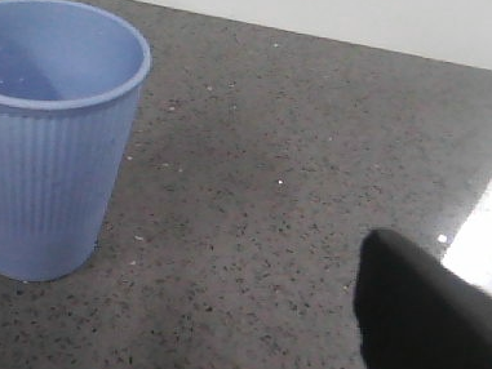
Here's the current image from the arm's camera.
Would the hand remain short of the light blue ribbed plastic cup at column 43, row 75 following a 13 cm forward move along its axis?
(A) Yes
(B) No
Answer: (A)
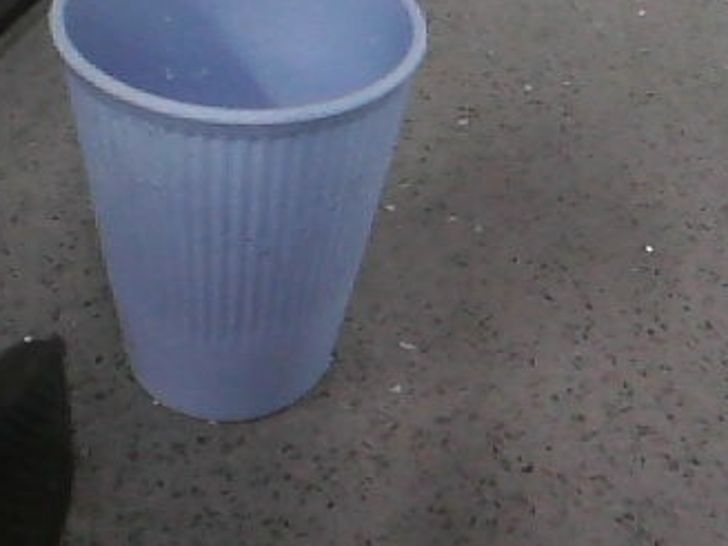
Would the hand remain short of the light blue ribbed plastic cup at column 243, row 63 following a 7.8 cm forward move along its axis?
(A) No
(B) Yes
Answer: (B)
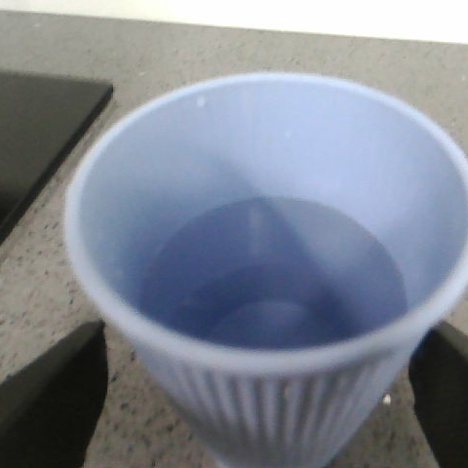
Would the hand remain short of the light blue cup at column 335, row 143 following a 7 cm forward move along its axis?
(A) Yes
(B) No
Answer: (B)
